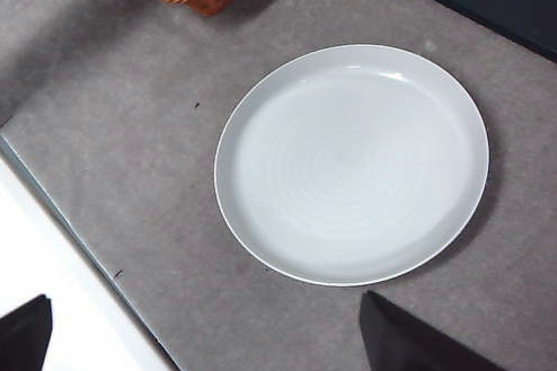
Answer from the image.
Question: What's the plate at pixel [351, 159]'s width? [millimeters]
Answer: about 185 millimeters

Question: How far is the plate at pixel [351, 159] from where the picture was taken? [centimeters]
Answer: about 36.8 centimeters

